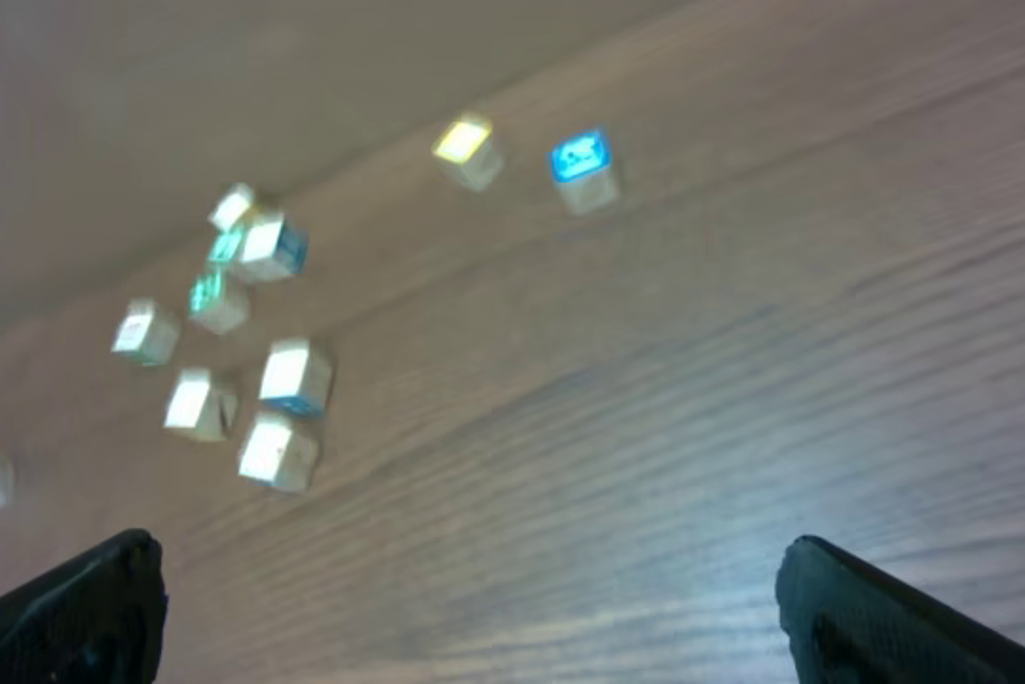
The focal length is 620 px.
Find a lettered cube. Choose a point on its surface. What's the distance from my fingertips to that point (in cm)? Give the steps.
Where the fingertips would meet: pixel (485, 565), depth: about 9.5 cm
Lettered cube: pixel (581, 160), depth: about 35.6 cm
Forward = object depth - fingertip depth = 35.6 - 9.5 = 26.1 cm
Right of the fingertips: about 5.5 cm
Down from the fingertips: about -13.8 cm
Distance = sqrt(forward^2 + right^2 + down^2) = sqrt(26.1^2 + 5.5^2 + (-13.8)^2) = 30.0 cm
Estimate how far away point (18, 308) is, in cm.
62.2
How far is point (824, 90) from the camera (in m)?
0.345
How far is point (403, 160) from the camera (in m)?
0.476
